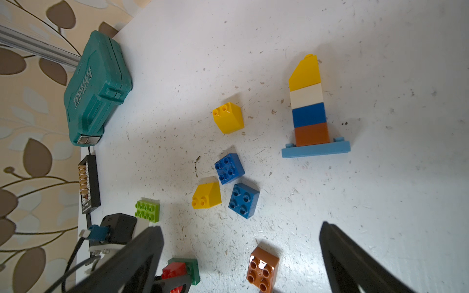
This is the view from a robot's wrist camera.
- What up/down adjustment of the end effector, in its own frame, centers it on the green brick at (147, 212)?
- Down 17.2 centimeters
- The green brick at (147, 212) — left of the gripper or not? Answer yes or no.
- Yes
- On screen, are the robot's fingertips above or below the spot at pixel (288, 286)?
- Above
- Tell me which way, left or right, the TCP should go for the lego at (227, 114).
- Left
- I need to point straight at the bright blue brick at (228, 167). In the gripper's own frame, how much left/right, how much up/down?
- Left 1.5 centimeters / down 4.3 centimeters
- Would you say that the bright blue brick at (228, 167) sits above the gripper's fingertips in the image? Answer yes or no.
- Yes
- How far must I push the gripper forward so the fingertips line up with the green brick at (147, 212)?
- 17.1 centimeters
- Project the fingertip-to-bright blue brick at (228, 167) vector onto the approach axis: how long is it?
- 13.0 centimeters
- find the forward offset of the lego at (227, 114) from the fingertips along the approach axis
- 15.7 centimeters
